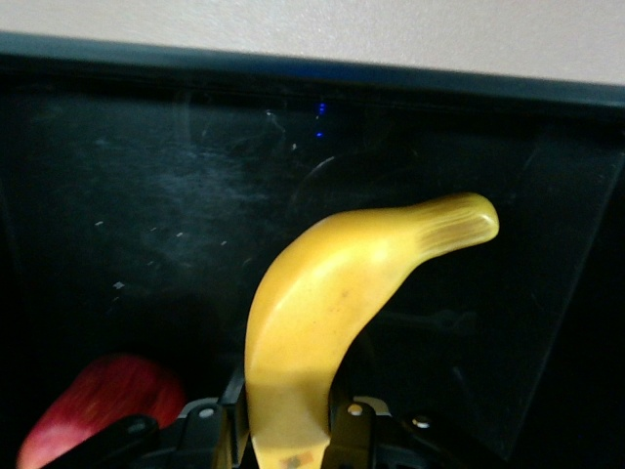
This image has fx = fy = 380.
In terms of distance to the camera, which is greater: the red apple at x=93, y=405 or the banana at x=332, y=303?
red apple
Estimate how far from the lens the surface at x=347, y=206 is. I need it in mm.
185
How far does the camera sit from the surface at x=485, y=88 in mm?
154
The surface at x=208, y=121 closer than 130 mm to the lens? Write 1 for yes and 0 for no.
0
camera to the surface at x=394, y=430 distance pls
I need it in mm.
114
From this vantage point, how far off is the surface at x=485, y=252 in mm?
192
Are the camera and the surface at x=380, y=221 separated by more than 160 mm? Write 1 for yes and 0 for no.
0
